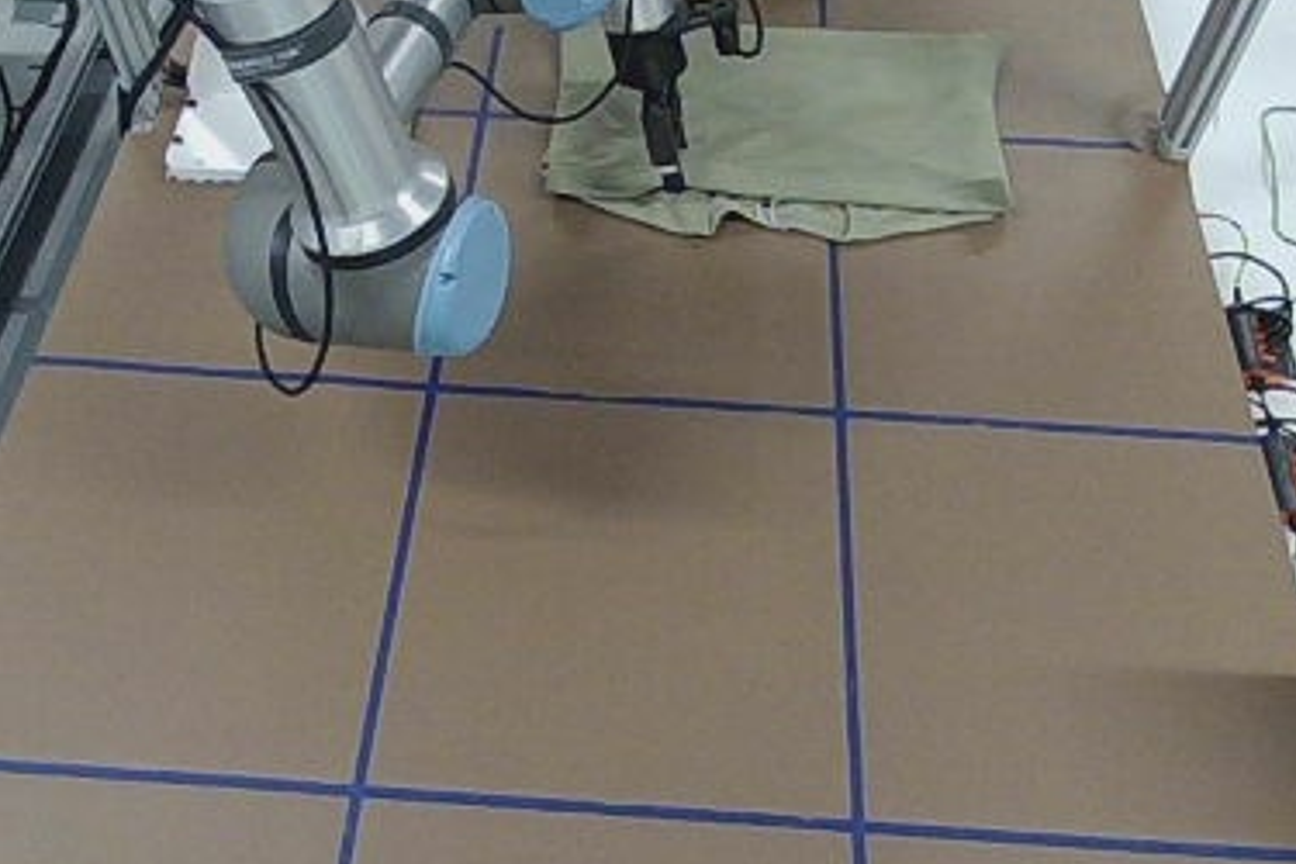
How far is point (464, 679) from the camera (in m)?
1.079
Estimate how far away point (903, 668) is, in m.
1.087
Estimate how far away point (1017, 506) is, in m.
1.182
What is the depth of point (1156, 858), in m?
0.990
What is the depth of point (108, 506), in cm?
117.8
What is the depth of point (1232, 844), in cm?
99.8
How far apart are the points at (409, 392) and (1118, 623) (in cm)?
68.6
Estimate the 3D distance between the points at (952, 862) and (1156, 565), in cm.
34.8
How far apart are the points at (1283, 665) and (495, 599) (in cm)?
67.8
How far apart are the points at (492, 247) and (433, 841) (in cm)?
46.4
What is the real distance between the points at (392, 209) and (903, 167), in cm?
76.5
